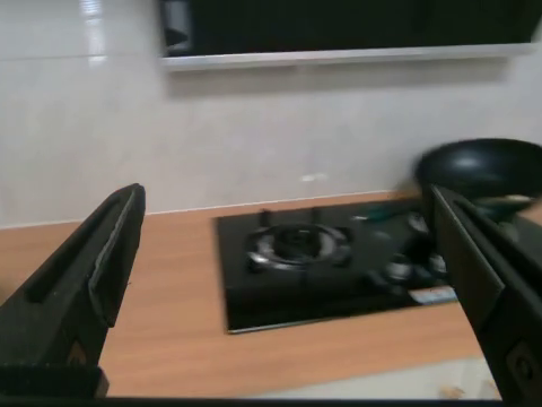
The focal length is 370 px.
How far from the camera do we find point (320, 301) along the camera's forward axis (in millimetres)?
635

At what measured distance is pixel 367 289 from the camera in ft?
2.19

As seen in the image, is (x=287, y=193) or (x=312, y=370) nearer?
(x=312, y=370)

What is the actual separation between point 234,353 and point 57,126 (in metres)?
0.68

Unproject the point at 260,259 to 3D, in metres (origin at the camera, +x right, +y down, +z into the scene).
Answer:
(-0.022, 0.113, 0.745)

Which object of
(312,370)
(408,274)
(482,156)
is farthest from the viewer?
(482,156)

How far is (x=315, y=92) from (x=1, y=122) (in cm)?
75.3

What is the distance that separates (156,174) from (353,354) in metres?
0.66

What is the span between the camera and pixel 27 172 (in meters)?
0.88

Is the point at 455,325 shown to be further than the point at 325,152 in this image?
No

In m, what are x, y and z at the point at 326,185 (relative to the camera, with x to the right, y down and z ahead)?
(0.162, -0.050, 1.082)

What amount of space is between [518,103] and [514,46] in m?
0.23

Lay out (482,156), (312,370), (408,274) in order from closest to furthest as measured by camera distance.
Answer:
(312,370) → (408,274) → (482,156)

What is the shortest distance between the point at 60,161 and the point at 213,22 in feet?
1.64

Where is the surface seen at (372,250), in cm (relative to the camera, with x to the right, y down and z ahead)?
(21.1, 9.8, 77.9)

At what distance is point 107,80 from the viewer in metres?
0.83

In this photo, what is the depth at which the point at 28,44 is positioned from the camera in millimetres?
773

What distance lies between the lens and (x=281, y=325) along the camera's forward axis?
22.86 inches

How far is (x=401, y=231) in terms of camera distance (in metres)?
0.85

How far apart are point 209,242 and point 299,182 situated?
0.36m

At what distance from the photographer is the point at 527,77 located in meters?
1.06

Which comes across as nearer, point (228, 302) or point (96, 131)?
point (228, 302)

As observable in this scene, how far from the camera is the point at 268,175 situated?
102.6 centimetres
